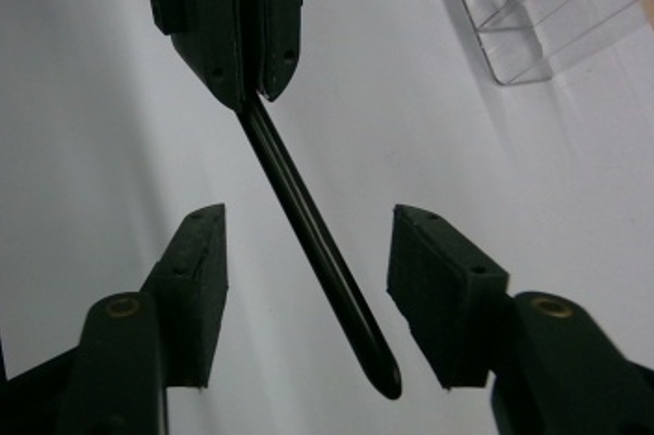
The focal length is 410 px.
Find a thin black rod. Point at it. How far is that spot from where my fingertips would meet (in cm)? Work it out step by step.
Where the fingertips would meet: at (306, 235), depth ≈ 11.2 cm
Thin black rod: at (344, 296), depth ≈ 8.9 cm
Ahead = object depth − fingertip depth = 8.9 − 11.2 = -2.3 cm
Right of the fingertips ≈ 0.7 cm
Down from the fingertips ≈ 1.2 cm
Total distance = √(ahead² + right² + down²) = √((-2.3)² + 0.7² + 1.2²) = 2.7 cm
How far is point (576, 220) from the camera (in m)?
0.265
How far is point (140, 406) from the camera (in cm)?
4.9
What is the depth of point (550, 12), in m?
0.230
